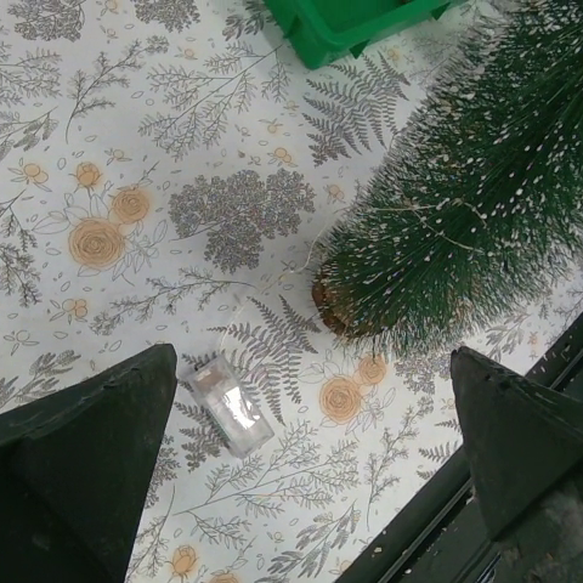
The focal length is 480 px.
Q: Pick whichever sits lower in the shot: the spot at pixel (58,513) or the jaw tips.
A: the spot at pixel (58,513)
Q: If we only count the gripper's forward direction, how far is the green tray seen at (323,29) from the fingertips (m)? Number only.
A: 0.351
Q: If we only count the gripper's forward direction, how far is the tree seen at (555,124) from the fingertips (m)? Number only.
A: 0.048
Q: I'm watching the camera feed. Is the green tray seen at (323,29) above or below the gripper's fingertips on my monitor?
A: above
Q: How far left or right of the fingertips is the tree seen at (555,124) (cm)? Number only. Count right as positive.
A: 7.3
